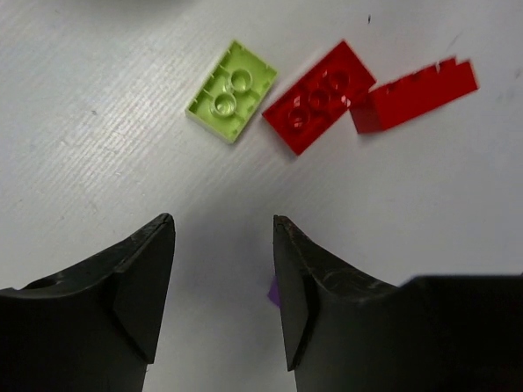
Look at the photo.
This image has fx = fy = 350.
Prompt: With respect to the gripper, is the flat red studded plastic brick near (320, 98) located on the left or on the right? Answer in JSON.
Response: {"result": "right"}

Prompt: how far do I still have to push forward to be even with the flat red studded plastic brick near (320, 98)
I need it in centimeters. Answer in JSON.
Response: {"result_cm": 8.2}

